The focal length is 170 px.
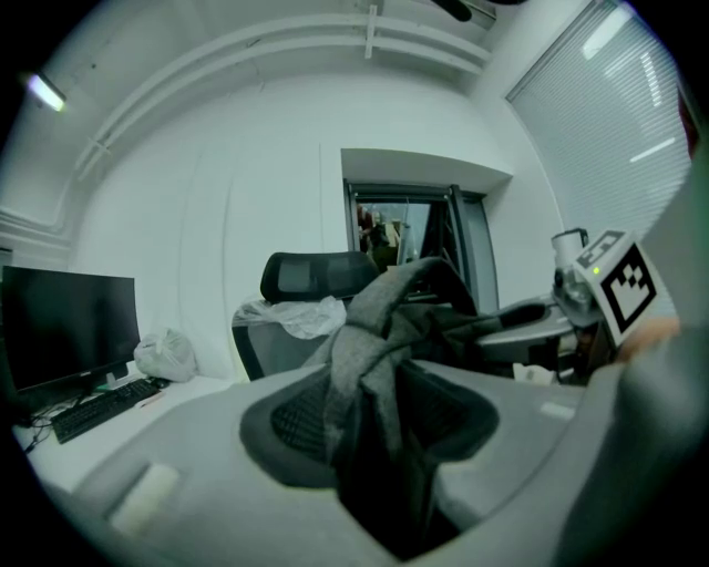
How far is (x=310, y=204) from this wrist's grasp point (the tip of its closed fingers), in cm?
78.9

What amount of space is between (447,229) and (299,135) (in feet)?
4.04

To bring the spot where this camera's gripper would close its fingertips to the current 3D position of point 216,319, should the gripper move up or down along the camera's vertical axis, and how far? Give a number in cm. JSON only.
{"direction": "down", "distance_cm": 13.5}

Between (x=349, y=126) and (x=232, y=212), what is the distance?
831mm

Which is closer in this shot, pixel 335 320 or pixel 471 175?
pixel 335 320

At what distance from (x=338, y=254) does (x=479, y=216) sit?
4.718 feet

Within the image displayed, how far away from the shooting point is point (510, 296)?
1147 millimetres

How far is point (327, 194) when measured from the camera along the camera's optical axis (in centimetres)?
74.3

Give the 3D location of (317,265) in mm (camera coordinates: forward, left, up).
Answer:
(591, 153, 59)

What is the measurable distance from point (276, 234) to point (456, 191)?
1317mm

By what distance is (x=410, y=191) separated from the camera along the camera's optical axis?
110.6cm

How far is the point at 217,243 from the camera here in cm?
68.8

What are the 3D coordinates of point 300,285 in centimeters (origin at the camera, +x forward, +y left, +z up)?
(53.6, 19.6, -1.2)

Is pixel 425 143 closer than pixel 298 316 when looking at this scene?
No

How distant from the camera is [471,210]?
1.29 meters

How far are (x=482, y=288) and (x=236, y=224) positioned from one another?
1.79 meters

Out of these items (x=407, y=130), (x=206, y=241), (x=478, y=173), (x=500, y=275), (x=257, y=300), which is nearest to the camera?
(x=257, y=300)

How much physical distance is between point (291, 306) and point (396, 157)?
1.00 meters

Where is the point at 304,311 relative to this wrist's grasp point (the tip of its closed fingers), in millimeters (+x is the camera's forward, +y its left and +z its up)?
(401, 185, -43)

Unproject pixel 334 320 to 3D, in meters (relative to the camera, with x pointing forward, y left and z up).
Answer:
(0.494, 0.078, -0.118)

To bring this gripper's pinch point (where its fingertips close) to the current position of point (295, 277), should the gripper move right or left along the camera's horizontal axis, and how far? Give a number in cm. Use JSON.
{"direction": "left", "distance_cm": 22.3}

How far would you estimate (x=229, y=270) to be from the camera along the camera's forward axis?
68.6 centimetres

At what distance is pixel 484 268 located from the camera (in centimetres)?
126.7

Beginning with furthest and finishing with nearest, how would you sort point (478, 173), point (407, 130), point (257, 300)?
point (478, 173) > point (407, 130) > point (257, 300)

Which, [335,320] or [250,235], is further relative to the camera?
[250,235]

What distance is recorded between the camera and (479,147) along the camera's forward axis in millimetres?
891

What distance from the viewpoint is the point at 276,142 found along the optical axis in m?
0.74
